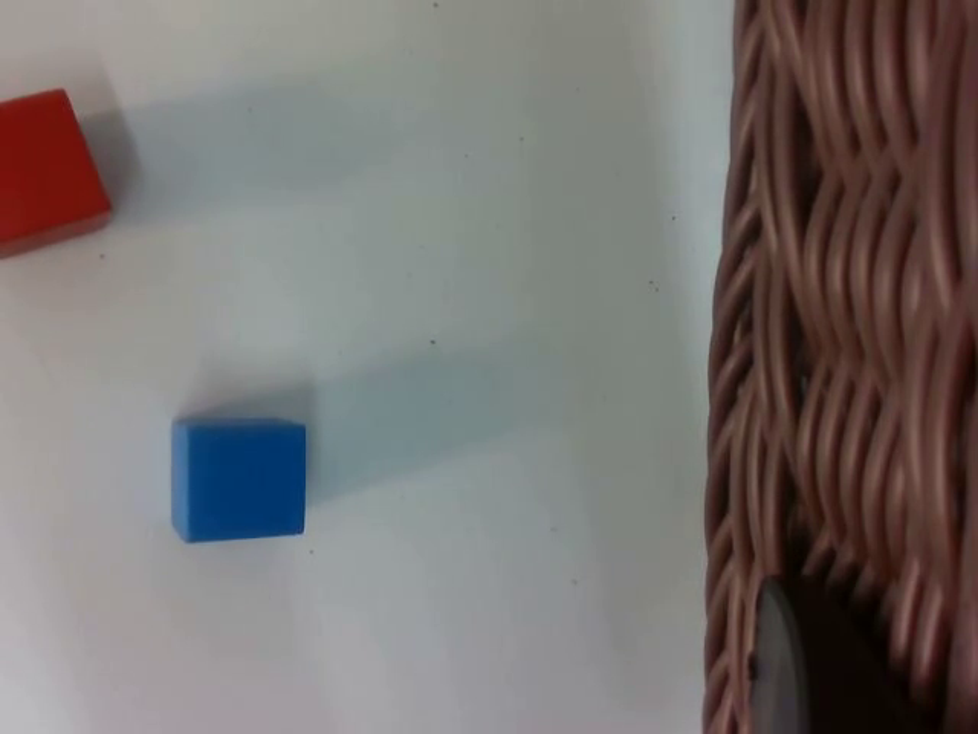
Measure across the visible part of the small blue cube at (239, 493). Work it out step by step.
True span ~ 3.0 cm
Endpoints: (239, 418), (239, 539)
Span in the image = 539 - 418 = 121 px
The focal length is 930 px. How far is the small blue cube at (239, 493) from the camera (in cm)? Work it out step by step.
Depth = focal length * true span / span in the image = 930 * 3.0 / 121 = 23.1 cm
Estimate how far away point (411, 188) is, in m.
0.282
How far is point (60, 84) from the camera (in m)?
0.241
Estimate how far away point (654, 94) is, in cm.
31.9
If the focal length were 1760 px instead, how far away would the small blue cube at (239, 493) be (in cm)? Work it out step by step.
Depth = focal length * true span / span in the image = 1760 * 3.0 / 121 = 43.6 cm
